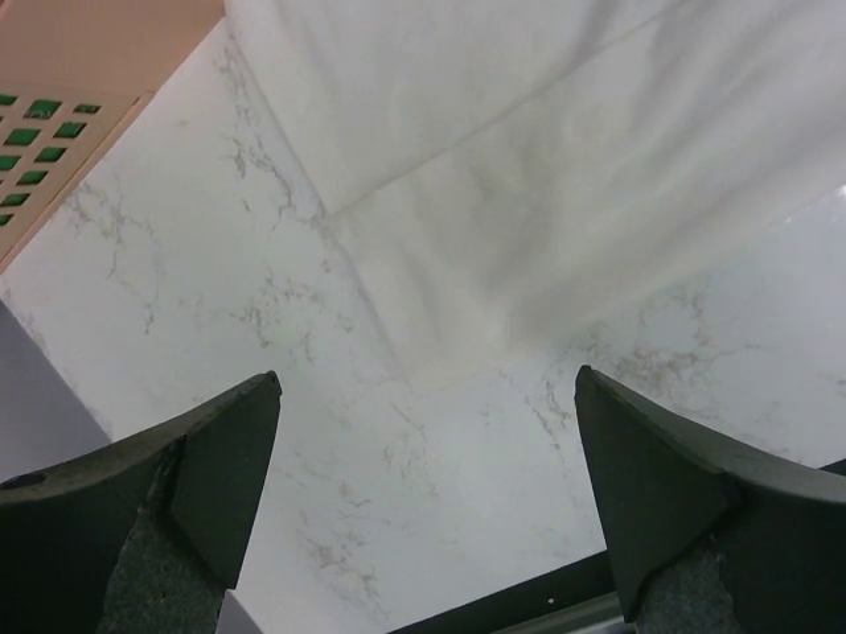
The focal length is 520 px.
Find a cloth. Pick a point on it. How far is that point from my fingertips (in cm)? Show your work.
Where the fingertips would meet: pixel (424, 384), depth ≈ 14.9 cm
Cloth: pixel (524, 164), depth ≈ 22.7 cm
Ahead = object depth - fingertip depth = 22.7 - 14.9 = 7.8 cm
Right of the fingertips ≈ 4.3 cm
Down from the fingertips ≈ -8.7 cm
Total distance = √(ahead² + right² + down²) = √(7.8² + 4.3² + (-8.7)²) = 12.5 cm
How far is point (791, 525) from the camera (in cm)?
6.0
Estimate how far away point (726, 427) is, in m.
0.234
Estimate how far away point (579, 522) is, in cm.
27.0
